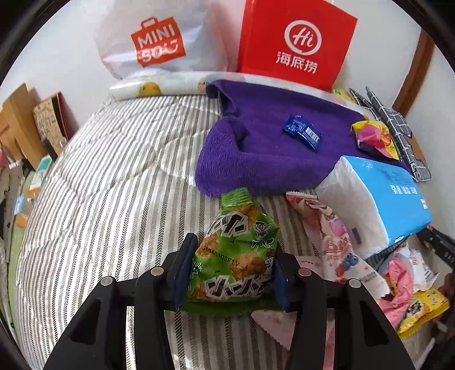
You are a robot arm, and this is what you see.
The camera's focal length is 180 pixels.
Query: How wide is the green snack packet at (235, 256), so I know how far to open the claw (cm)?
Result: approx. 4.1 cm
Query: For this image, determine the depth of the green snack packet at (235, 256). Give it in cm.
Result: approx. 8.8 cm
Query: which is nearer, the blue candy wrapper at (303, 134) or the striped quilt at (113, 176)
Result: the striped quilt
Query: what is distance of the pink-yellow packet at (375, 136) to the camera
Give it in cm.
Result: approx. 20.1 cm
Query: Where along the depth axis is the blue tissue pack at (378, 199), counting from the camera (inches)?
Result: approx. 3.8 in
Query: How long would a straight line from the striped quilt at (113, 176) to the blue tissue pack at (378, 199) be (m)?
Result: approx. 0.240 m
